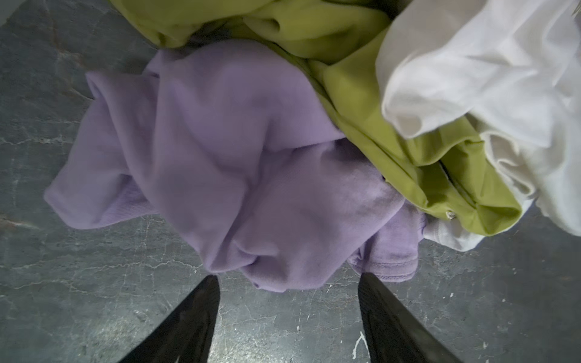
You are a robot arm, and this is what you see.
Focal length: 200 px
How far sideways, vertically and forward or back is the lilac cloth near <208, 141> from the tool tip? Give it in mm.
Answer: left: 42 mm / up: 53 mm / forward: 44 mm
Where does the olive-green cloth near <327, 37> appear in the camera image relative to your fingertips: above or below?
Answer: above
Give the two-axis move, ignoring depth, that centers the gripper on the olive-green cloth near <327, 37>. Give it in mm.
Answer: right: 22 mm / up: 100 mm
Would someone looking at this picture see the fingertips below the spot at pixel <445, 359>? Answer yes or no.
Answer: no
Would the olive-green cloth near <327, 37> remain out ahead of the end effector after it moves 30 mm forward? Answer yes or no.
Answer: yes
